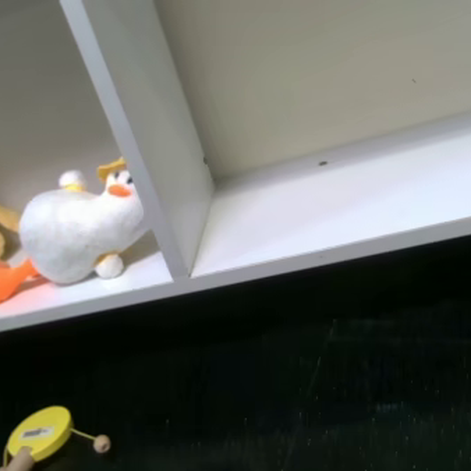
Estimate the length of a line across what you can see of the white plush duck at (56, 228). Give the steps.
True size ≈ 7.2 cm
Edge pixels: (47, 193), (70, 282)
Apparent size = √((70 - 47)² + (282 - 193)²) = 92 px
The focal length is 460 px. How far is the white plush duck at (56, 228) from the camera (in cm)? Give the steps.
Depth = focal length × true size / apparent size = 460 × 7.2 / 92 = 36.0 cm
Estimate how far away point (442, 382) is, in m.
0.289
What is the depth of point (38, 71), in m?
0.425
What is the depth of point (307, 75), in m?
0.435
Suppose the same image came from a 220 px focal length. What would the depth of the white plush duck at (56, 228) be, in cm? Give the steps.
Depth = focal length × true size / apparent size = 220 × 7.2 / 92 = 17.2 cm
